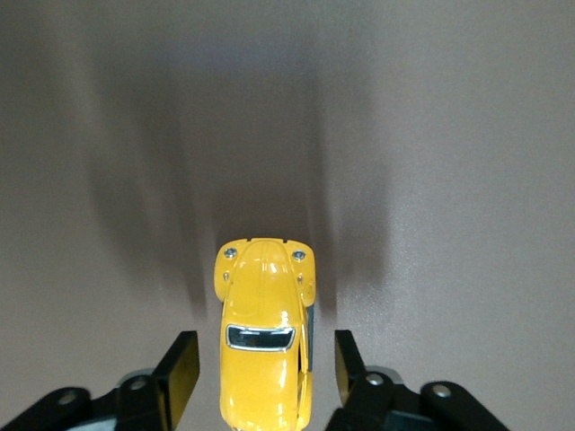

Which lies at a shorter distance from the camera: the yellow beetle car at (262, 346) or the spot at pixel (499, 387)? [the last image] the yellow beetle car at (262, 346)
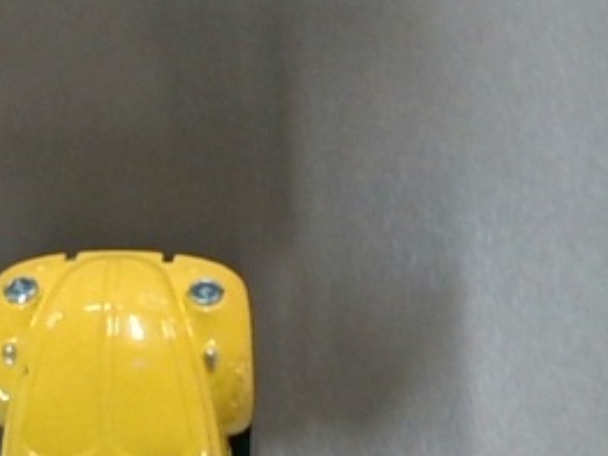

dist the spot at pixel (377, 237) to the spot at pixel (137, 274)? 4.5 centimetres
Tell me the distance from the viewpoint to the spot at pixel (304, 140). 15.7 centimetres
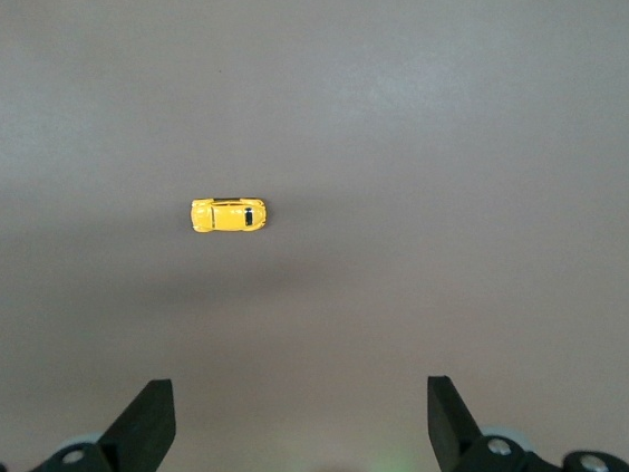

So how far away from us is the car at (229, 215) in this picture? 59.6 centimetres
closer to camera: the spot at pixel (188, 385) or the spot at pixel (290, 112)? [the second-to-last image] the spot at pixel (188, 385)
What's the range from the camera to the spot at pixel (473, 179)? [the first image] 16.0 centimetres
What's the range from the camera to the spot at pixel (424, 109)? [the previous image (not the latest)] 15.7 centimetres
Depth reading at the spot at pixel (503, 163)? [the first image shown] 15.8 centimetres
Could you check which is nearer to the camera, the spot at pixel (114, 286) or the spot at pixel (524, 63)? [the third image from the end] the spot at pixel (524, 63)
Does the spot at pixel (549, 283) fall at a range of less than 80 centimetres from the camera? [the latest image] yes
